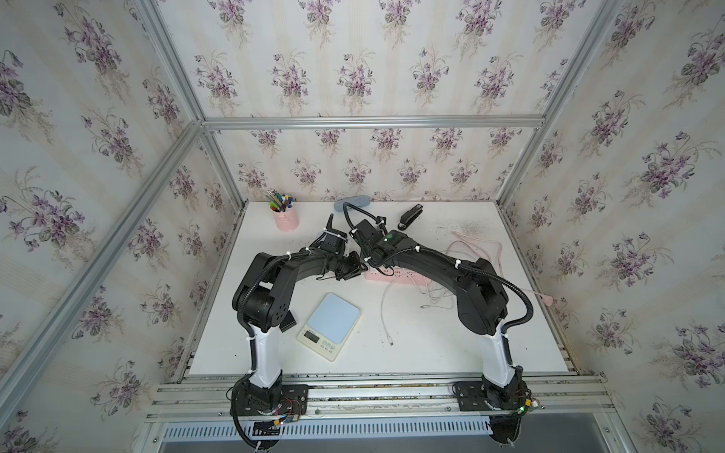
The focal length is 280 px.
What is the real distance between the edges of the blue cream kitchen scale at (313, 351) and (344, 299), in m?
0.178
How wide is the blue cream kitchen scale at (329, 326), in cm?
13.6
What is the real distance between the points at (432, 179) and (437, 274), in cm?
71.0
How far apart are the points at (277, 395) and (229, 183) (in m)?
0.822
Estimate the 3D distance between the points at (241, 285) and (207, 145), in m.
0.688
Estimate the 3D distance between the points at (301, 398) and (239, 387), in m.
0.172
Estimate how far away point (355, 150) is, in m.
1.080
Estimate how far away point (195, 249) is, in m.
0.943
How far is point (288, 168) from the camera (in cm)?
113.0
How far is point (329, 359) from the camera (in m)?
0.805
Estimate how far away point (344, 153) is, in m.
1.088
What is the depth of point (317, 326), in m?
0.856
